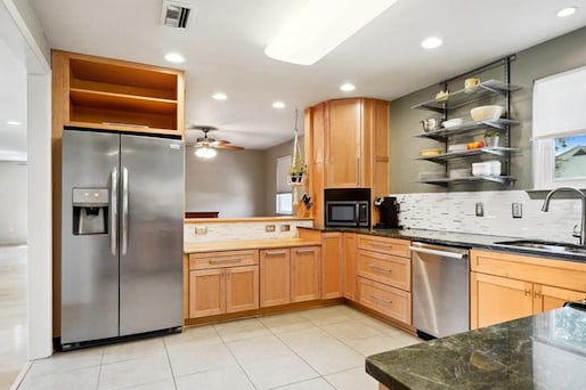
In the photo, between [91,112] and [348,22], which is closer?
[348,22]

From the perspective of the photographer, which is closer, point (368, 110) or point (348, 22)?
point (348, 22)

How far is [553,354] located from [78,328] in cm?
338

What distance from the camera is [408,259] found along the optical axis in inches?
129

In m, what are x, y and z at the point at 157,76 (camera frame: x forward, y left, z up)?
(3.72, 1.30, 1.14)

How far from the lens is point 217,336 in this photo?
3.33 metres

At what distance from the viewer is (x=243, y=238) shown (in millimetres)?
4301

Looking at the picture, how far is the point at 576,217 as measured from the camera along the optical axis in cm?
256

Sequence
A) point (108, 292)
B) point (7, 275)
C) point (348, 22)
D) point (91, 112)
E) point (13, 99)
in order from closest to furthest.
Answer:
point (348, 22)
point (108, 292)
point (91, 112)
point (13, 99)
point (7, 275)

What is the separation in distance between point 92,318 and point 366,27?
10.3ft

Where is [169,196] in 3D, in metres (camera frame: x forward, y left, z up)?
(3.42, 1.10, -0.02)

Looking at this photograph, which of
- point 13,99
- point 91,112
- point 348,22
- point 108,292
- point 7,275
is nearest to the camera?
point 348,22

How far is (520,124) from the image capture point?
3.03 m

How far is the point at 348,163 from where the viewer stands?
14.4ft

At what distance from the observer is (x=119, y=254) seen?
323 cm

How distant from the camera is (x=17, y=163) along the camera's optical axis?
10.8 metres

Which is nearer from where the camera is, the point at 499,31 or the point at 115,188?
the point at 499,31

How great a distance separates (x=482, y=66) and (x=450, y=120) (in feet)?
1.77

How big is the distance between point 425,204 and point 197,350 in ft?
8.70

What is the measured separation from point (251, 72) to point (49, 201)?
2.06 m

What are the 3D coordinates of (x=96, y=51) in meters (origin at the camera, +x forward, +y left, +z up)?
(3.28, 1.64, 1.20)

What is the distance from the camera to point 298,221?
4.67 meters

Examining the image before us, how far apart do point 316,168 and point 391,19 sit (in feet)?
7.57
